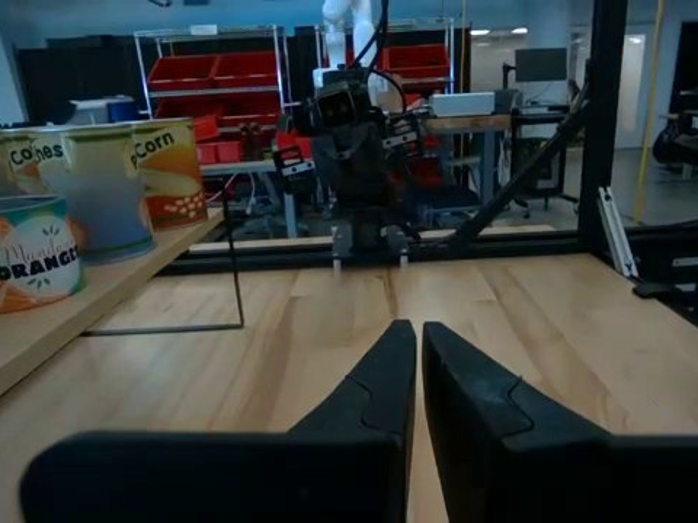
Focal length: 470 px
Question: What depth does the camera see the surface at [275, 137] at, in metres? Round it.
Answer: Looks like 3.23 m.

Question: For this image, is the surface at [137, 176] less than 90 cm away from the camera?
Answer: yes

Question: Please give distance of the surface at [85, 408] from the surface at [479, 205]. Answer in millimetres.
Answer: approx 2515 mm

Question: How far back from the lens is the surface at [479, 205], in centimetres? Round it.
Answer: The surface at [479, 205] sits about 270 cm away.

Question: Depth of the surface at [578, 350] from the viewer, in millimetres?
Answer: Somewhere near 471 mm.

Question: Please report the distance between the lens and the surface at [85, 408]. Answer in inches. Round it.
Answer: Roughly 17 in from the viewpoint.

